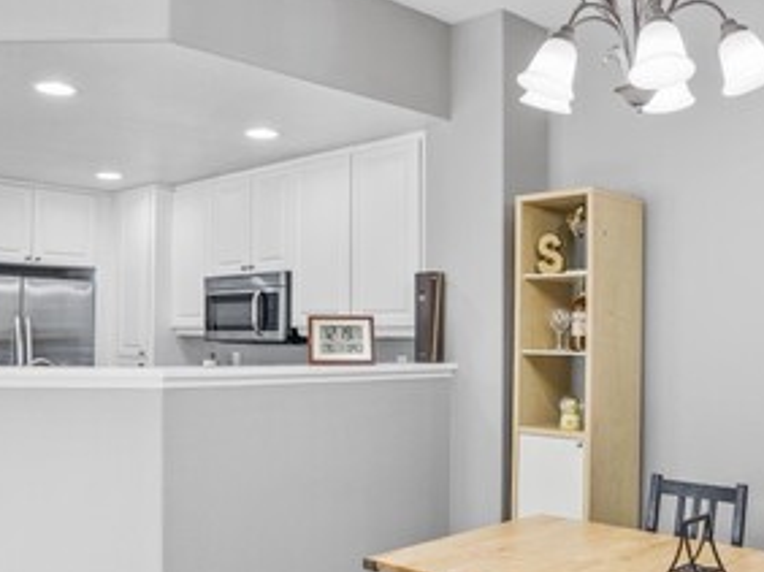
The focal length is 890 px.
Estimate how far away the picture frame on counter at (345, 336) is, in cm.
406.2
